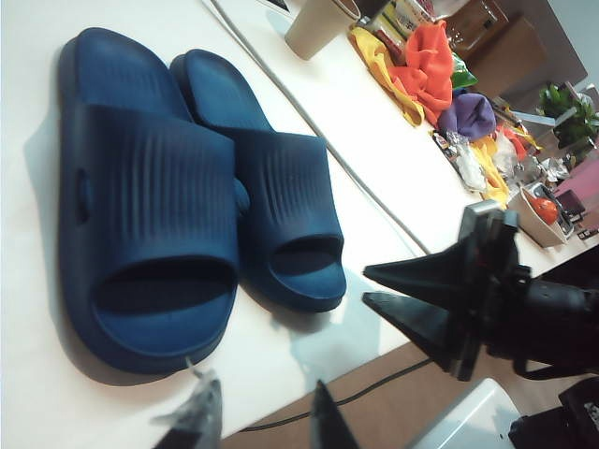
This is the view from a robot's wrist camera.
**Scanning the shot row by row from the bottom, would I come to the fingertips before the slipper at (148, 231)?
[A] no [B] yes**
B

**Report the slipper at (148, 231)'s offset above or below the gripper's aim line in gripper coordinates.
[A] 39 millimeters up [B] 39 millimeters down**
B

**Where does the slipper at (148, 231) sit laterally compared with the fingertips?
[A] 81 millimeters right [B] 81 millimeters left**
B

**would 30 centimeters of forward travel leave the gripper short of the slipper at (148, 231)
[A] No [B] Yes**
A

